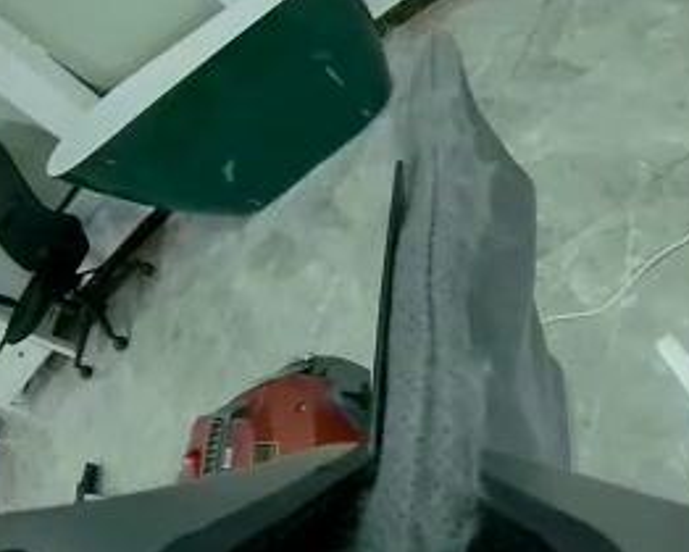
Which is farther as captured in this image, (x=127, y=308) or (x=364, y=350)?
(x=127, y=308)

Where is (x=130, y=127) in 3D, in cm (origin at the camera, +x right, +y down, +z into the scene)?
(-63.9, -42.4, 106.6)

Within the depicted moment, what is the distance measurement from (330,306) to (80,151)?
0.989 metres

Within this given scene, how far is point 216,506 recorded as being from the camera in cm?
7.6

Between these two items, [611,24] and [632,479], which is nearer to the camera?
[632,479]

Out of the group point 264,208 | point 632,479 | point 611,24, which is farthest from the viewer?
point 264,208

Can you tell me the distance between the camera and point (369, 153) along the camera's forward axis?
1.250m

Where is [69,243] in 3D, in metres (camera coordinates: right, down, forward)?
(-1.335, -0.140, 1.756)

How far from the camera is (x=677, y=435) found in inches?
18.18

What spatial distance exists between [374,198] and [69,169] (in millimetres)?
977

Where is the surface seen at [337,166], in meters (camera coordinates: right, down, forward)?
(-0.027, -0.372, 1.323)

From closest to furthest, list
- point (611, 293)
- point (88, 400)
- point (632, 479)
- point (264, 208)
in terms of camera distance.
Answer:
1. point (632, 479)
2. point (611, 293)
3. point (264, 208)
4. point (88, 400)

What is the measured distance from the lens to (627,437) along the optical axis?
20.07 inches

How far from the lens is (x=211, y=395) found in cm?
119.8

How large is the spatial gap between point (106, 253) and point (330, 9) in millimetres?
1909

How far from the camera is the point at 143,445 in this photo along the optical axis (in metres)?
1.323

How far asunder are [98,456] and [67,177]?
1128 mm

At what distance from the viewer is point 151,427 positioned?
1.340 meters

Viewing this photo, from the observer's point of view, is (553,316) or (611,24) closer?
(553,316)

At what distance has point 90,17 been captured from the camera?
146.0 cm

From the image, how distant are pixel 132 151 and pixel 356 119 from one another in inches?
28.81

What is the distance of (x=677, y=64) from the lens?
68.7 centimetres

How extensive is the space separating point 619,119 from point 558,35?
442 mm
